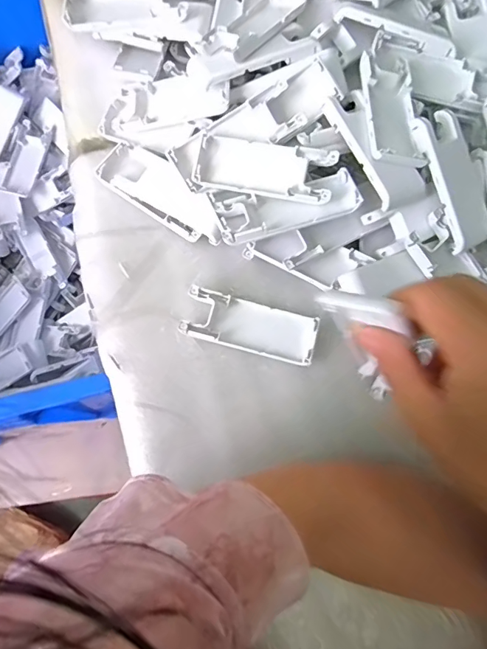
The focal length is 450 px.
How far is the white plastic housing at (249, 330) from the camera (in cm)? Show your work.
Endpoints: (180, 321), (312, 357)
Actual span ≈ 10.7 cm
Span in the image = √((312 − 180)² + (357 − 321)²) = 137 px
Depth = focal length × actual span ÷ span in the image = 450 × 10.7 ÷ 137 = 35.1 cm
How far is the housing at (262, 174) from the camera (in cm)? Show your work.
Endpoints: (193, 174), (331, 195)
Actual span ≈ 10.6 cm
Span in the image = √((331 − 193)² + (195 − 174)²) = 140 px
Depth = focal length × actual span ÷ span in the image = 450 × 10.6 ÷ 140 = 34.1 cm
